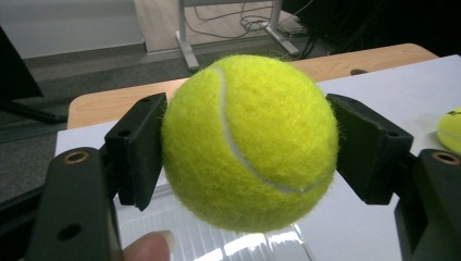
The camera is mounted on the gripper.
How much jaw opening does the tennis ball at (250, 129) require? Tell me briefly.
roughly 6.7 cm

